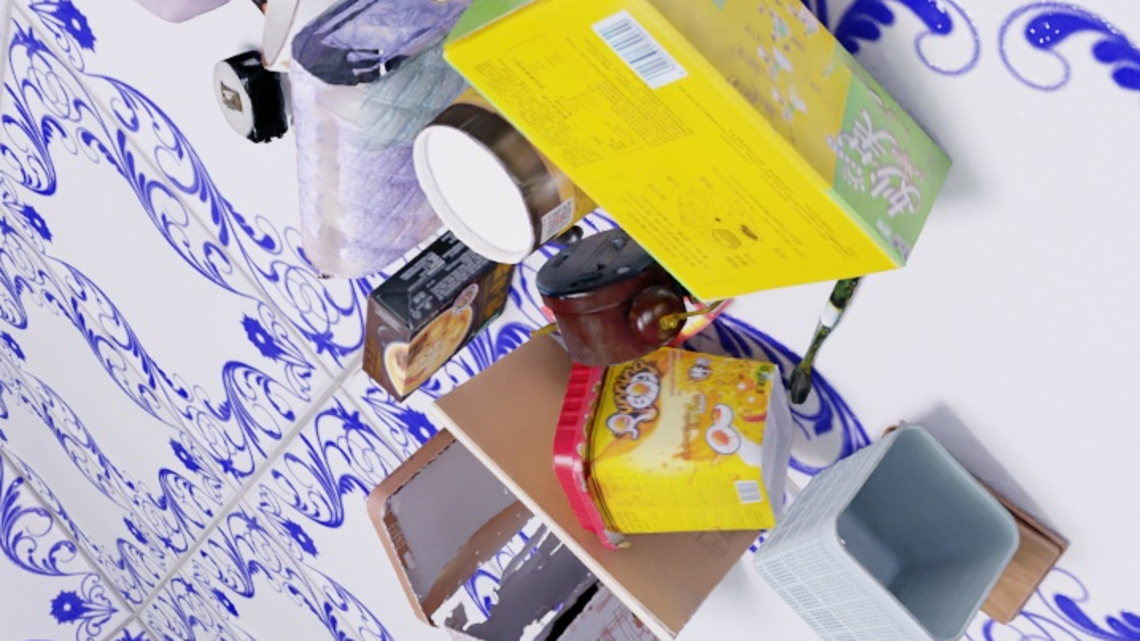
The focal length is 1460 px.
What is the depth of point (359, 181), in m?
1.115
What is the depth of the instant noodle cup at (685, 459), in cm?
89.3
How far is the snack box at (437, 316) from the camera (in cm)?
104.3
